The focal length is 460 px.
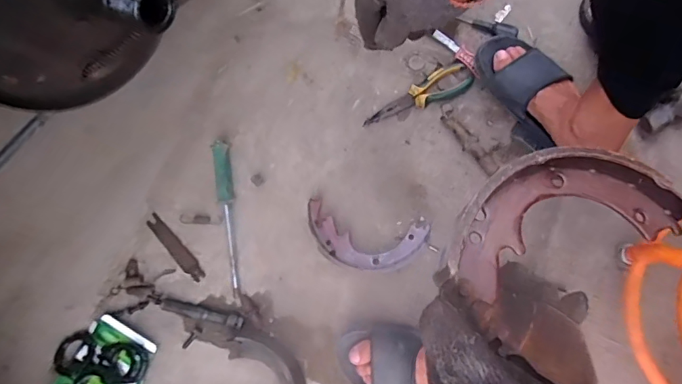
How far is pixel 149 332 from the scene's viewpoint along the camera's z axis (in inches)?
31.94

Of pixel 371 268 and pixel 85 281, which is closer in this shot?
pixel 371 268

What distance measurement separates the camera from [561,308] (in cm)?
29.0

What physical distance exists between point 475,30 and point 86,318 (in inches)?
31.36

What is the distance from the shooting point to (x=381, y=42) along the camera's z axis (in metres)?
0.463

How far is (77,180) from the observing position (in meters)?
0.817

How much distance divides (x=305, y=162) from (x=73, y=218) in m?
0.375

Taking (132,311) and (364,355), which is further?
(132,311)

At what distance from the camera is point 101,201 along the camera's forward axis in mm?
827

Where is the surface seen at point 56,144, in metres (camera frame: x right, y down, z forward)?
(-0.429, -0.078, 0.797)

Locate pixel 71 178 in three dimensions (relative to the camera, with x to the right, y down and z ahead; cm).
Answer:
(-41.5, -2.5, 81.5)

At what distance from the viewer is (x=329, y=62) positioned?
0.817 m

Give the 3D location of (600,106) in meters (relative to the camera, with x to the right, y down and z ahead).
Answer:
(0.357, -0.118, 0.583)

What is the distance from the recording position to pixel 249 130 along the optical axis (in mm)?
820

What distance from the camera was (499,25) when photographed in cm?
75.2

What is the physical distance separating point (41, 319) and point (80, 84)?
525 millimetres

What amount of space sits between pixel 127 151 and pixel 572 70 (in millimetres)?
754

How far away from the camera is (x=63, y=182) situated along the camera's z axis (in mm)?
815

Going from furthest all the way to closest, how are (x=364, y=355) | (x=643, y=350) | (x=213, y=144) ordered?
(x=213, y=144) > (x=364, y=355) > (x=643, y=350)

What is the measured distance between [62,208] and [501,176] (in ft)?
2.472

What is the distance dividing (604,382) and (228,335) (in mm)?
588

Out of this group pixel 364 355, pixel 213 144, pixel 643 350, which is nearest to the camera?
pixel 643 350
